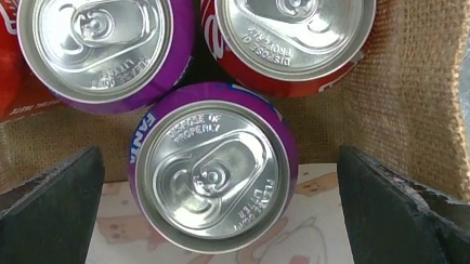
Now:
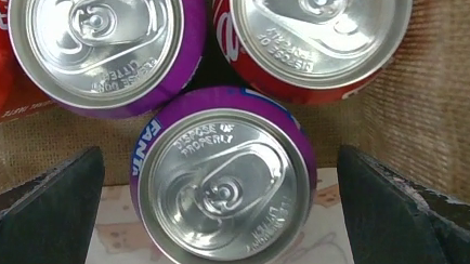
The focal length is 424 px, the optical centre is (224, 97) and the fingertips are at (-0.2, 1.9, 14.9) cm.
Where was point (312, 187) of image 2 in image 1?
[293, 172]
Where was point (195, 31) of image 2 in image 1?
[184, 33]
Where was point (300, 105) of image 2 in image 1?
[283, 99]
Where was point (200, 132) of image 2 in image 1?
[190, 122]
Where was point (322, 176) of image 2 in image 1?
[309, 170]
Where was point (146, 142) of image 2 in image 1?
[142, 132]
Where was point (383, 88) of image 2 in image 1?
[356, 81]
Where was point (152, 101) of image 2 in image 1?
[146, 96]
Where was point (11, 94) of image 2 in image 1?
[19, 93]
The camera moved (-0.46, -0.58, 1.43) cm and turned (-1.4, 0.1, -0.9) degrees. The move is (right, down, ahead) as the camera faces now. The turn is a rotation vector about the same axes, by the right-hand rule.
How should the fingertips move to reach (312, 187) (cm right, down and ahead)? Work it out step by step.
In image 1: (293, 172)
Lens distortion: small
With the camera's turn undone = (293, 172) rotated by (1.4, -0.1, 0.9) degrees = (291, 162)
Disparity in y = 162 − 187 = -25 px
Pixels from centre = 162 − 97 = 65 px
Depth = (focal length × move down − pixels from centre × move ahead) / disparity = (424 × (-0.58) − 65 × 1.43) / (-25) = (-245.92 − 92.95) / (-25) = -338.87 / (-25) = 13.6 cm
Right of the camera = (x − centre x) × depth / focal length = (312 − 224) × 13.6 / 424 = 2.8 cm
Down from the camera = (y − centre y) × depth / focal length = (187 − 97) × 13.6 / 424 = 2.9 cm
From the fingertips = (right, down, depth) − fingertips = (2.8, 2.9, 13.6) − (-0.2, 1.9, 14.9) = (3.0, 1.0, -1.3) cm
Between the fingers? maybe
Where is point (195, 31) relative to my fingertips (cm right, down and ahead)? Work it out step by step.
In image 1: (184, 33)
Lens distortion: small
With the camera's turn undone = (184, 33) rotated by (1.4, -0.1, 0.9) degrees = (184, 22)
Disparity in x = 184 − 195 = -11 px
Pixels from centre = 184 − 224 = -40 px
Depth = (focal length × move right − pixels from centre × move ahead) / disparity = (424 × (-0.46) − (-40) × 1.43) / (-11) = (-195.04 − (-57.2)) / (-11) = -137.84 / (-11) = 12.5 cm
Right of the camera = (x − centre x) × depth / focal length = (195 − 224) × 12.5 / 424 = -0.9 cm
Down from the camera = (y − centre y) × depth / focal length = (31 − 97) × 12.5 / 424 = -1.9 cm
From the fingertips = (right, down, depth) − fingertips = (-0.9, -1.9, 12.5) − (-0.2, 1.9, 14.9) = (-0.7, -3.8, -2.4) cm
Between the fingers? no
